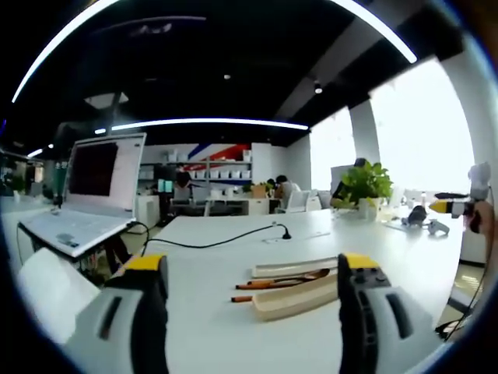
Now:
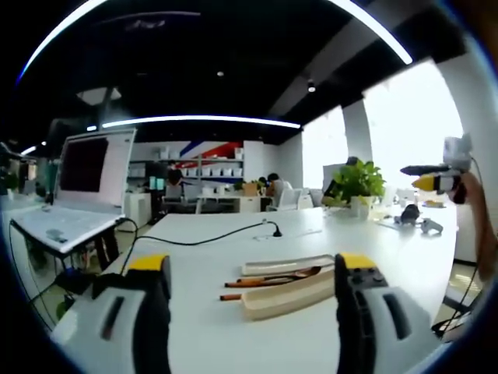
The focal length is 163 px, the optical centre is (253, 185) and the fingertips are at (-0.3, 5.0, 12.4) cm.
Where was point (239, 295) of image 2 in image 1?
[250, 297]
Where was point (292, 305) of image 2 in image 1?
[302, 306]
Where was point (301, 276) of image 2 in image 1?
[310, 278]
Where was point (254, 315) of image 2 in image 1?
[265, 316]
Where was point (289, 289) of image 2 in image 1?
[300, 291]
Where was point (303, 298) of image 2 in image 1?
[313, 299]
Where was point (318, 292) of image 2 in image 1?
[328, 293]
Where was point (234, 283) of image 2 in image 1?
[245, 285]
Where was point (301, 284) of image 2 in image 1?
[311, 285]
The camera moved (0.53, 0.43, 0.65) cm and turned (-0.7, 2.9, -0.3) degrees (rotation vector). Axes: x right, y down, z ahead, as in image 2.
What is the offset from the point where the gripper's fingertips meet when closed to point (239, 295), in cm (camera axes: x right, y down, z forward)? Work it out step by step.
Match in image 1: (250, 297)
Lens distortion: too large to triangulate
Depth by eye ≈ 24.0 cm
Right of the camera ≈ -2.5 cm
Down from the camera ≈ 19.5 cm
From the fingertips = (right, down, depth) − fingertips = (-2.5, 19.5, 24.0) − (-0.3, 5.0, 12.4) = (-2.2, 14.5, 11.6) cm
Is that point where the fingertips would close? no
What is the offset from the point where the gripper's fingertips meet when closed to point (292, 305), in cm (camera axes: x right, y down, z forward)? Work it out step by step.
Match in image 1: (302, 306)
Lens distortion: too large to triangulate
Depth by eye ≈ 19.5 cm
Right of the camera ≈ 5.9 cm
Down from the camera ≈ 18.4 cm
From the fingertips = (right, down, depth) − fingertips = (5.9, 18.4, 19.5) − (-0.3, 5.0, 12.4) = (6.2, 13.4, 7.1) cm
Is that point where the fingertips would close? no
